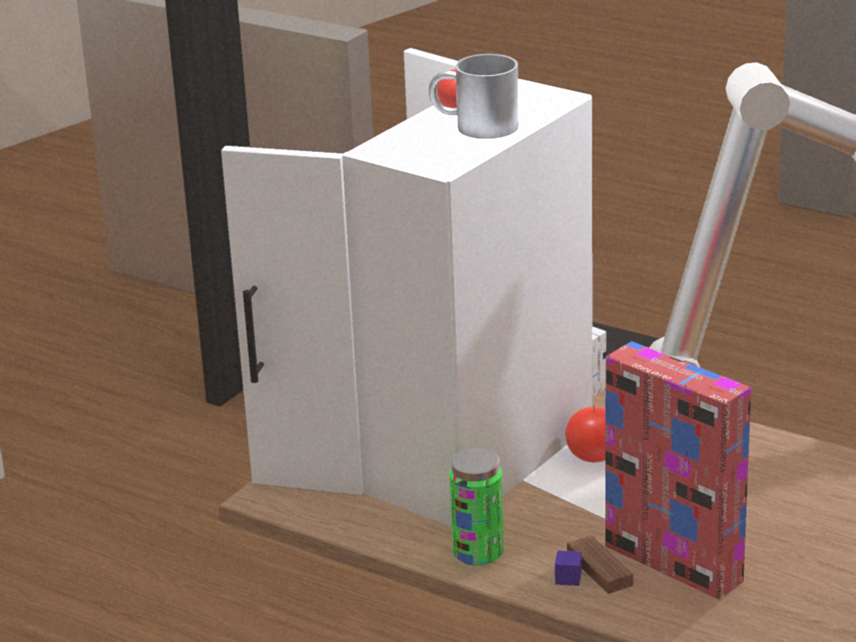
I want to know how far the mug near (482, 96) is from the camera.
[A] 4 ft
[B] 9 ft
B
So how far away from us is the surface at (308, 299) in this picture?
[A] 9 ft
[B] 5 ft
A
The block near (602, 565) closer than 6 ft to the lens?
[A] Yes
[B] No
B
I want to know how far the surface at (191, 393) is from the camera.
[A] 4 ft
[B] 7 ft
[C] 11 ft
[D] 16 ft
D
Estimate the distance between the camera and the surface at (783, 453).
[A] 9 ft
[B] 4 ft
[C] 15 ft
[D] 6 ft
A
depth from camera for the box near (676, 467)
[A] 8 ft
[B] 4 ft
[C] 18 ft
A
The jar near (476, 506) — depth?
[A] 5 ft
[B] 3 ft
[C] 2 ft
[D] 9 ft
D
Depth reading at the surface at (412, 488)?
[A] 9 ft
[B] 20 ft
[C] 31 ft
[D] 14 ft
A
